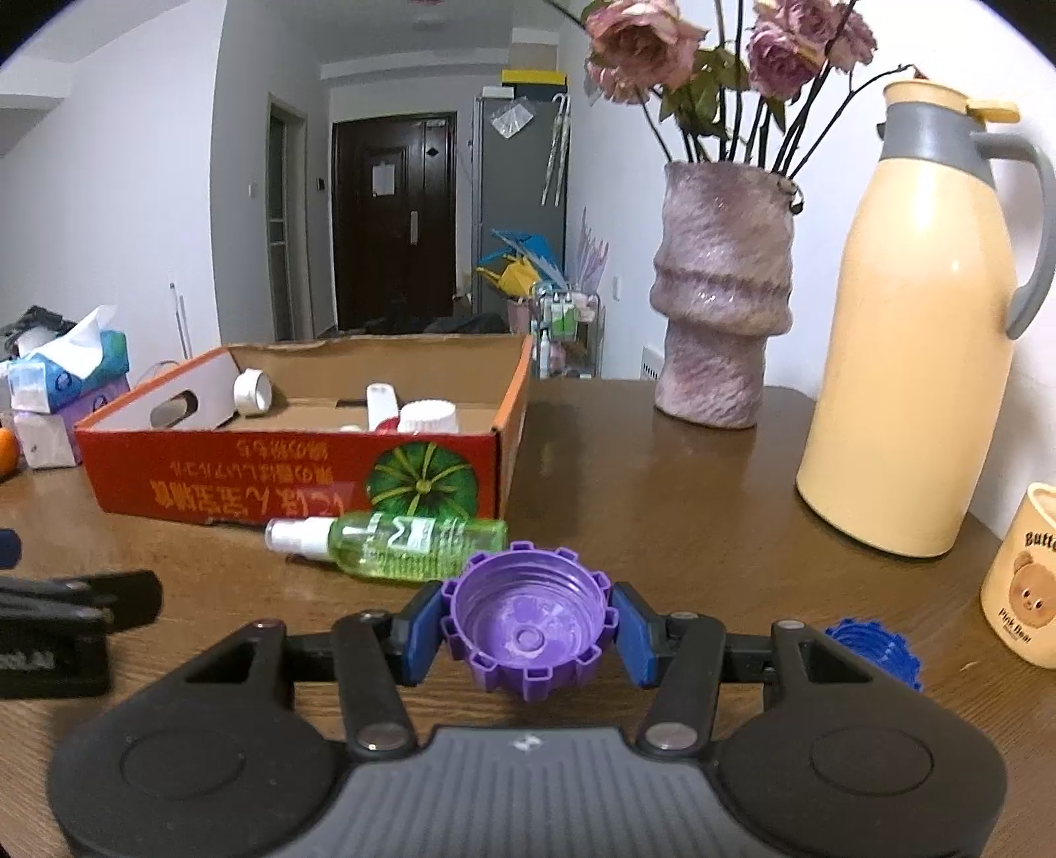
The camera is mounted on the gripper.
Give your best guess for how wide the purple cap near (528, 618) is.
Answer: It measures about 4.9 centimeters.
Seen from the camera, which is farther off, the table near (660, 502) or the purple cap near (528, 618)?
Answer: The table is deeper.
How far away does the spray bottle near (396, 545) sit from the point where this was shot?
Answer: It's roughly 22.4 centimeters from the lens.
